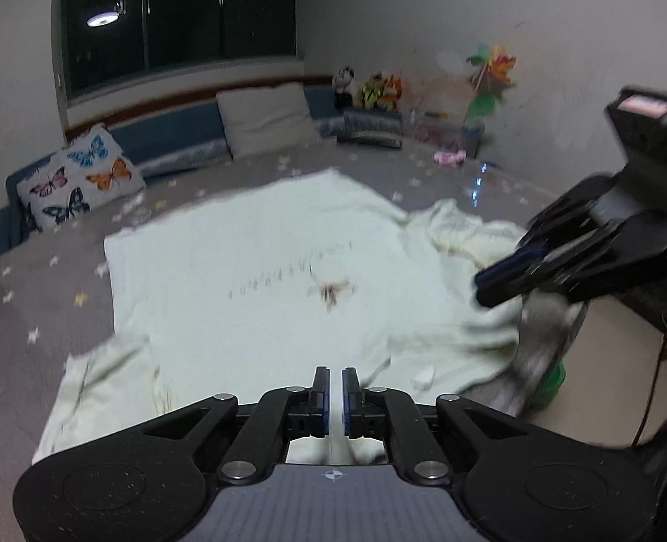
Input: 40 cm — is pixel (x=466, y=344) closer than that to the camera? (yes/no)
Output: Yes
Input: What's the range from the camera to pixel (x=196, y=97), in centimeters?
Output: 193.8 cm
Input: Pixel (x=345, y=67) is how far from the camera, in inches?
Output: 85.5 in
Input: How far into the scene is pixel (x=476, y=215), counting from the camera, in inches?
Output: 18.2 in
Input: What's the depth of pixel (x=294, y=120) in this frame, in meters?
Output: 1.935 m
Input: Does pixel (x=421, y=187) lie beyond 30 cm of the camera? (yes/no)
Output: Yes
